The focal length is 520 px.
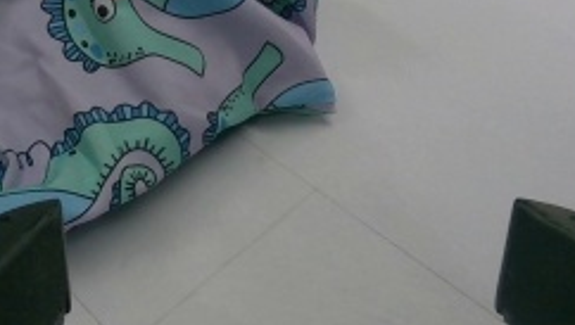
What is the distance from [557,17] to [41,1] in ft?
0.87

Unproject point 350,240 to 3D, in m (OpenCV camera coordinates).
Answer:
(0.022, 0.028, 0.189)

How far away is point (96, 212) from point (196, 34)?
0.07 m

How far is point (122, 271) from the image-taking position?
0.17 m

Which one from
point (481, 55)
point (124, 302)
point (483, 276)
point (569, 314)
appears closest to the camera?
point (569, 314)

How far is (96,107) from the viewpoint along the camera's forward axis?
0.16 m

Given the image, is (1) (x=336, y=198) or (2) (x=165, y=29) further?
(1) (x=336, y=198)

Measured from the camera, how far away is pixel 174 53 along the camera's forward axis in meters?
0.17

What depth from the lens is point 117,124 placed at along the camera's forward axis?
0.543 feet

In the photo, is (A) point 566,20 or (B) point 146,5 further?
(A) point 566,20

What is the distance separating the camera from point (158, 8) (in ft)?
0.57

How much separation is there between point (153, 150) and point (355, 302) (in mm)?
84

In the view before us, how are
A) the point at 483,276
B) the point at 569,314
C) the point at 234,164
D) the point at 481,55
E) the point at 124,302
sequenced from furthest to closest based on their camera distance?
1. the point at 481,55
2. the point at 234,164
3. the point at 483,276
4. the point at 124,302
5. the point at 569,314

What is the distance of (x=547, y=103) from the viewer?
252 mm

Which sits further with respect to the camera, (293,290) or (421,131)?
(421,131)

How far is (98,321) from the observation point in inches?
6.18

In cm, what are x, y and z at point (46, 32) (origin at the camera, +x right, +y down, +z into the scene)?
(-8.0, -4.4, 16.7)

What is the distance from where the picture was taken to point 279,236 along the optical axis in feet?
0.61

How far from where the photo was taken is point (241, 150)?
0.21 metres

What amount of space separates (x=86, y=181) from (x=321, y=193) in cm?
8.9

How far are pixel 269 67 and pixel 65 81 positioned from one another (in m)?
0.08

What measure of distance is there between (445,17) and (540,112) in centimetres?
7.8

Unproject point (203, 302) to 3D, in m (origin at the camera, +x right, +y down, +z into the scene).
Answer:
(-0.028, 0.046, 0.166)
